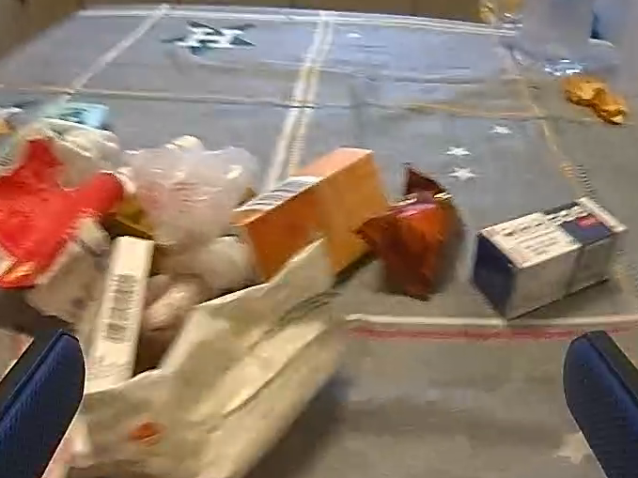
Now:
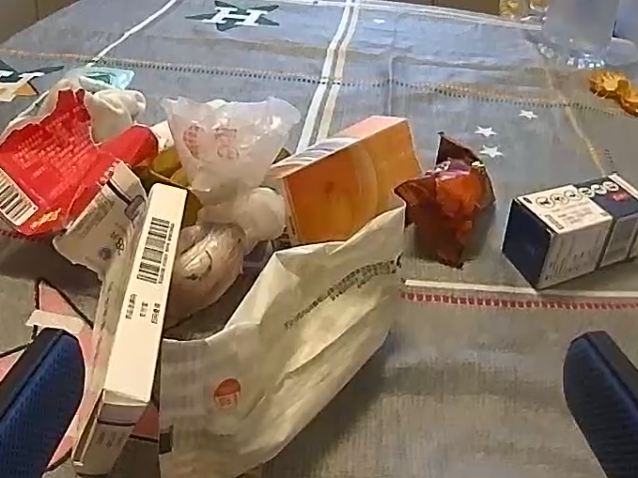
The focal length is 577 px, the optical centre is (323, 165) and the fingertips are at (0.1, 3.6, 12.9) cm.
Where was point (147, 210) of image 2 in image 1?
[112, 266]
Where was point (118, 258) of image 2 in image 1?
[90, 310]
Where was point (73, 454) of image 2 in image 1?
out of view
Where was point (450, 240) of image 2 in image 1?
[416, 274]
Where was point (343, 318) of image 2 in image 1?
[281, 358]
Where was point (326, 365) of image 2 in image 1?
[265, 405]
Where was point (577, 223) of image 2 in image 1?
[542, 255]
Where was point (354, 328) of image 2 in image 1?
[290, 367]
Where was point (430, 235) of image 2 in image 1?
[398, 270]
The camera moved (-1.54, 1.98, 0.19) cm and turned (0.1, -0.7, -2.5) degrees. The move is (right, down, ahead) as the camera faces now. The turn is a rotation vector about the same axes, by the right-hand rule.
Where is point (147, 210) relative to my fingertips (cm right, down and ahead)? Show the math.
Same point in image 1: (112, 266)
Lens distortion: too large to triangulate
Estimated depth: about 22.2 cm
Right of the camera: about -7.0 cm
Down from the camera: about 1.8 cm
From the fingertips = (right, down, depth) - fingertips = (-7.0, 1.8, 22.2) - (0.1, 3.6, 12.9) = (-7.1, -1.8, 9.3) cm
Between the fingers? no
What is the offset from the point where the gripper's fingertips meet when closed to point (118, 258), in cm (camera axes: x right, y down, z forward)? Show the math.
Same point in image 1: (90, 310)
Lens distortion: too large to triangulate
Estimated depth: about 22.7 cm
Right of the camera: about -8.5 cm
Down from the camera: about 3.9 cm
From the fingertips = (right, down, depth) - fingertips = (-8.5, 3.9, 22.7) - (0.1, 3.6, 12.9) = (-8.6, 0.3, 9.8) cm
Between the fingers? no
